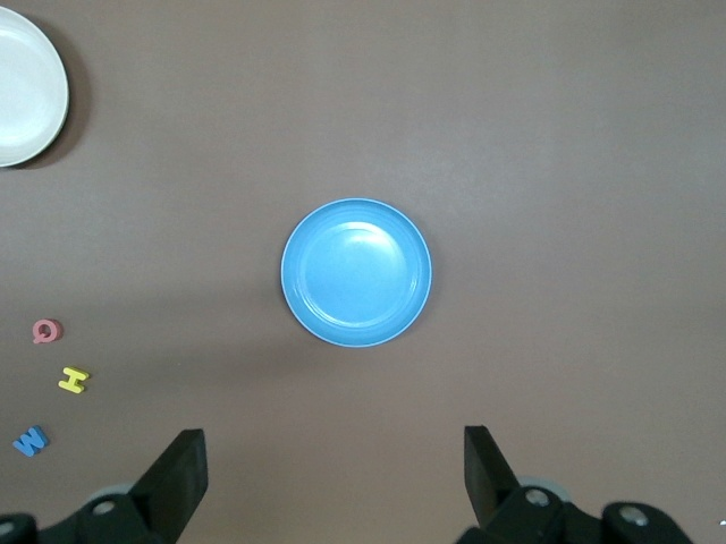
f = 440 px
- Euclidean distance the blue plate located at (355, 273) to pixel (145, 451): 0.398 m
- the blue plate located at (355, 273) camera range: 0.597 m
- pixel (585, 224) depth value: 0.600 m
